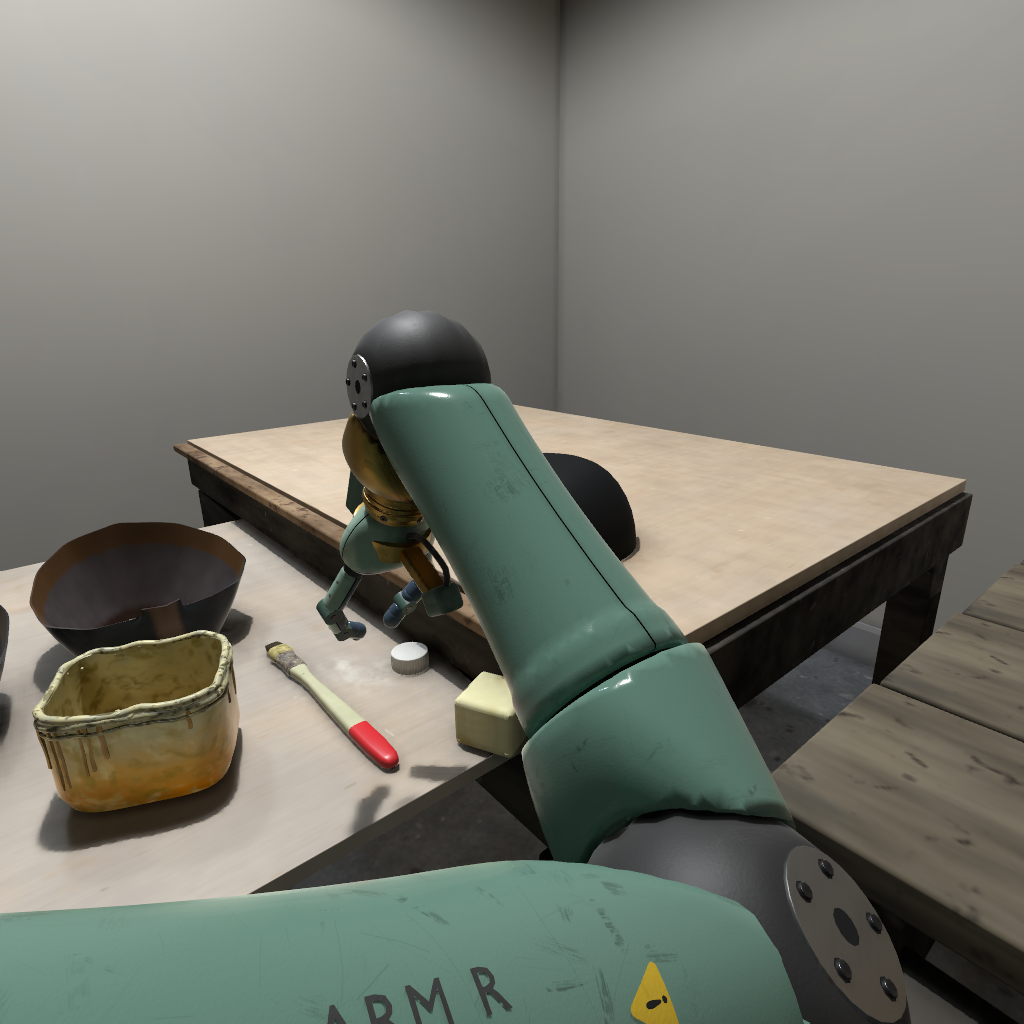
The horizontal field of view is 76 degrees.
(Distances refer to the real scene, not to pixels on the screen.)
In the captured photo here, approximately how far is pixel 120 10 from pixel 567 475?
4.523 feet

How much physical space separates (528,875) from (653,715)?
0.068 m

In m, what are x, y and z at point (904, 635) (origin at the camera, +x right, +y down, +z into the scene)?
(0.511, 0.161, 0.849)

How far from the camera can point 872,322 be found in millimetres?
1422

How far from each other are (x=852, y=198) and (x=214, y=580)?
147.5cm

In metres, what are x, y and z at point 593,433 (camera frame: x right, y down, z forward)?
(0.139, -0.134, 1.110)

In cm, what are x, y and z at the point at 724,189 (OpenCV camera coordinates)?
(52.5, -79.7, 161.1)

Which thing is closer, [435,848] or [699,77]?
[435,848]

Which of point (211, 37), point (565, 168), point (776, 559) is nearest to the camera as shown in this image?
point (776, 559)

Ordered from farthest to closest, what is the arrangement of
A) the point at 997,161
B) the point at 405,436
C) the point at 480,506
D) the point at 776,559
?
the point at 997,161 > the point at 776,559 > the point at 405,436 > the point at 480,506

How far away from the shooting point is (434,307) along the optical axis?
1820 mm

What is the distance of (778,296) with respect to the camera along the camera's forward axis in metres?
1.566

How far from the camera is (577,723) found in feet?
0.636

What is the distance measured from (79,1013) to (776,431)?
1.744 m

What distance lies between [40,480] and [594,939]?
5.076 ft

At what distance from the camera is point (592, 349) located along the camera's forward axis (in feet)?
6.715

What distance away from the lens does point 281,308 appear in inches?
61.00

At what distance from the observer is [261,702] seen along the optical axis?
50.6 centimetres

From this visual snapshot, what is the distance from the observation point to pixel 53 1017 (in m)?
0.071

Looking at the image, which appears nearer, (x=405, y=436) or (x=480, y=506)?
(x=480, y=506)

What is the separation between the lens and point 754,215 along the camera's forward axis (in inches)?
61.75

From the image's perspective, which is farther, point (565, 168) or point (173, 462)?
point (565, 168)

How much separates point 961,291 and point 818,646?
1.089 metres
